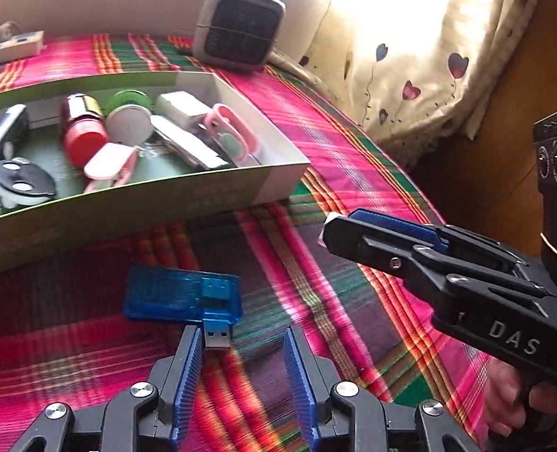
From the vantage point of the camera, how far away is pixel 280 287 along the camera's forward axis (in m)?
0.16

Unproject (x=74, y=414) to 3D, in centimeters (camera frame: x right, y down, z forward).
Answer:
(-5.7, 5.3, 5.5)

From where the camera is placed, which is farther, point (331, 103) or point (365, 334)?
point (331, 103)

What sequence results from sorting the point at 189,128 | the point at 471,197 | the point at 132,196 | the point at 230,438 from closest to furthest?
1. the point at 230,438
2. the point at 132,196
3. the point at 189,128
4. the point at 471,197

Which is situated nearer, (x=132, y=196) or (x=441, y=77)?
(x=132, y=196)

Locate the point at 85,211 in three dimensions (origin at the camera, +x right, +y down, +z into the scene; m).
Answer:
(-0.083, -0.009, 0.107)

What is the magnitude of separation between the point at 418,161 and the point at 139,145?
3.170 ft

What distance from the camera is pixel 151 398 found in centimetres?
6.5

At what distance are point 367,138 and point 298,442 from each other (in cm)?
40.7

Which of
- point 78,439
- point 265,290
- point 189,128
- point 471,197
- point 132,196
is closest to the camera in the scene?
point 78,439

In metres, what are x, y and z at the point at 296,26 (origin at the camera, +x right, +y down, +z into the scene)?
(0.056, -0.456, 0.551)

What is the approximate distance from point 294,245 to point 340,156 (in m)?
0.17

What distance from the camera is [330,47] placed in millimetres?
579

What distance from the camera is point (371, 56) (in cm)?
52.8

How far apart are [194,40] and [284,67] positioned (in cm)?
21.1

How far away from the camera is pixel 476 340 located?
0.07m

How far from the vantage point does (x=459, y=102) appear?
0.51 m

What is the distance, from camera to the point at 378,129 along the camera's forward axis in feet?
1.90

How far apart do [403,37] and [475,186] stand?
53.4 cm

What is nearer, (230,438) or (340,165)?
(230,438)

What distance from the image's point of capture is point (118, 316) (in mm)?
111

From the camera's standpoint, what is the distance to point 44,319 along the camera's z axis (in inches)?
3.61

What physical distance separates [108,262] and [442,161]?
1.02 metres
